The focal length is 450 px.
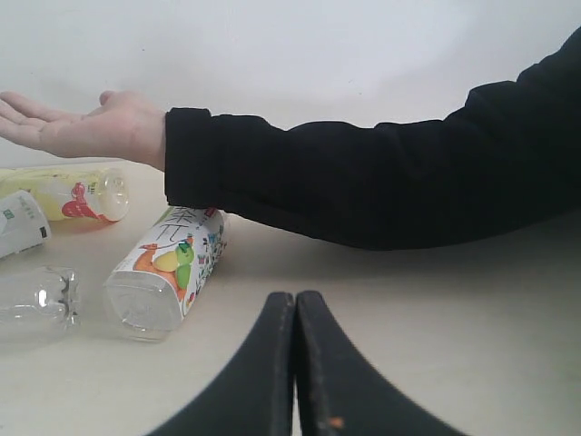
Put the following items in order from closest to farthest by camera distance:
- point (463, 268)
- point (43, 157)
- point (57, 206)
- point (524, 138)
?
point (524, 138) → point (463, 268) → point (57, 206) → point (43, 157)

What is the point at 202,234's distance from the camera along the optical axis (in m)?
0.40

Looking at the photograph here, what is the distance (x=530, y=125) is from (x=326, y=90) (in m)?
0.35

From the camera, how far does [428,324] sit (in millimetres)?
361

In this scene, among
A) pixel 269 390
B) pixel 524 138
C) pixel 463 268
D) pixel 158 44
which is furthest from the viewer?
pixel 158 44

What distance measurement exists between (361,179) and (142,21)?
41.2 cm

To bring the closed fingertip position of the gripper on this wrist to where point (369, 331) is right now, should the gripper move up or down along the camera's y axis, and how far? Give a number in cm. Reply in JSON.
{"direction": "down", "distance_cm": 7.1}

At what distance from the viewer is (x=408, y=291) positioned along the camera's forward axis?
0.40m

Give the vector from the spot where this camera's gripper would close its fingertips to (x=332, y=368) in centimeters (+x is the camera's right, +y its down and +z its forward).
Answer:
(0.6, -0.4, -4.0)

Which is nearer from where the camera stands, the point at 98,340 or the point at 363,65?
the point at 98,340

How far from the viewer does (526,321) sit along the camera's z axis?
357 mm

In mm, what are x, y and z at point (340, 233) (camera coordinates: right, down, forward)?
(44, 28, 377)

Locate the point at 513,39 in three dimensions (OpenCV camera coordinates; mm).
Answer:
(301, -216, 606)

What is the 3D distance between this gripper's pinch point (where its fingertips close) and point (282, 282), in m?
0.30

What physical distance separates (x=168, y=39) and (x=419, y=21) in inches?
13.25

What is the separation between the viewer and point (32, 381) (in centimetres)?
34.5

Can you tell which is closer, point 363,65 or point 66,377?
point 66,377

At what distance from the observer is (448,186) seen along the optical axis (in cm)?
35.2

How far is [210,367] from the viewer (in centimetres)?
34.3

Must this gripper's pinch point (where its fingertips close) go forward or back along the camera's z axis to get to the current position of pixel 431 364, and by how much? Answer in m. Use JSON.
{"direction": "forward", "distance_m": 0.208}

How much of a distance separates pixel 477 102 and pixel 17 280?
45.5 cm

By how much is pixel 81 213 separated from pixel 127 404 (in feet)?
0.90

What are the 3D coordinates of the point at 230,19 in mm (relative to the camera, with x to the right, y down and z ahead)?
(-78, -239, 595)

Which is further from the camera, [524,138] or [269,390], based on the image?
[524,138]

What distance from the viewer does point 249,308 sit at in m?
0.40

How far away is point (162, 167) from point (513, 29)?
1.658 feet

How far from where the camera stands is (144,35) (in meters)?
0.61
